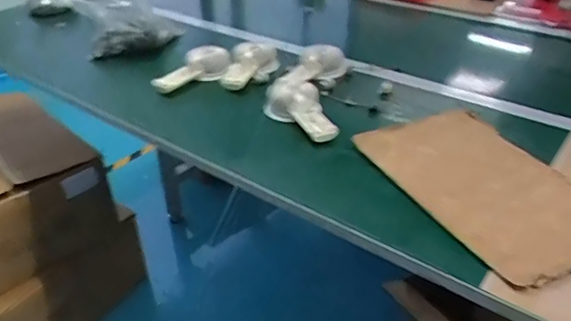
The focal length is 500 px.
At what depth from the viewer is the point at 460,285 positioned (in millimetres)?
532

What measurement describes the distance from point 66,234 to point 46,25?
0.556 m

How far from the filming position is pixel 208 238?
1.878 meters

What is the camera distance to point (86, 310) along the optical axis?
1357 mm

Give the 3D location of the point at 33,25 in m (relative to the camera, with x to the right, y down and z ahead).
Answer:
(-0.669, -0.358, 1.314)

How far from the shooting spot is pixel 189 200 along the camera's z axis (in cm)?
180.3

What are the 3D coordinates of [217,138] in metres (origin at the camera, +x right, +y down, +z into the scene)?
(-0.117, -0.038, 0.855)

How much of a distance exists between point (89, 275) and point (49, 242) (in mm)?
160

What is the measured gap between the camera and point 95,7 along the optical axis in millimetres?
1039

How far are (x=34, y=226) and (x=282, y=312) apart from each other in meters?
0.637

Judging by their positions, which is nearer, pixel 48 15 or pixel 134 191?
pixel 48 15

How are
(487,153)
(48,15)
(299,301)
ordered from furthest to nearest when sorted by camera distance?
(48,15) > (299,301) > (487,153)

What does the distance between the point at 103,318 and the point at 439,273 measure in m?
1.142

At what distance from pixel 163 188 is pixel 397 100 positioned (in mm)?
1115

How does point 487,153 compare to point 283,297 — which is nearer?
point 487,153

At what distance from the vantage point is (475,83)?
1.972 m

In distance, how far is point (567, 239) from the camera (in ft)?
1.833

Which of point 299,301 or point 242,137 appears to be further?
point 299,301

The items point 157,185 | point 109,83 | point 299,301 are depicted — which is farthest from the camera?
point 157,185

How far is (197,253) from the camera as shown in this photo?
190.6 cm

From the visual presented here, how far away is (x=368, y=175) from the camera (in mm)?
683

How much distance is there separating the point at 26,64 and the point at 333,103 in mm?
936

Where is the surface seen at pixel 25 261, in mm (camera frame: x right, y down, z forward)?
(-609, 237, 1161)
